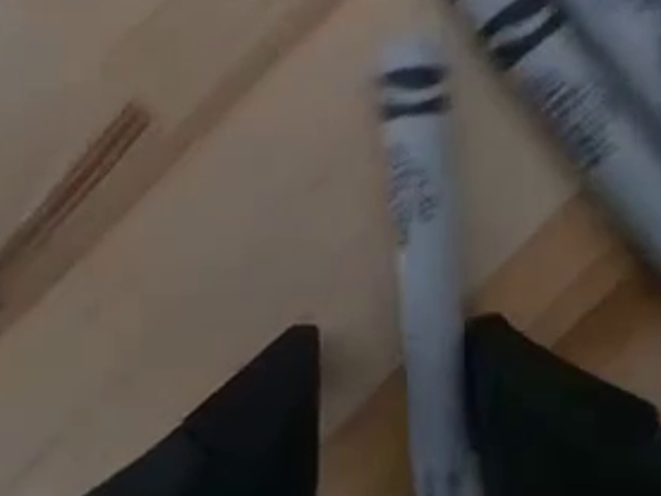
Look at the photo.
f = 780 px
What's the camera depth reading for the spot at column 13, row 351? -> Somewhere near 114 mm.
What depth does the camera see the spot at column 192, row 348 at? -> 113 mm or so.
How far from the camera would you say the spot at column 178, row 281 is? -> I'd say 112 mm.
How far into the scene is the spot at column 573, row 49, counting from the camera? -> It's about 101 mm away.
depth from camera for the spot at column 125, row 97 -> Roughly 110 mm.
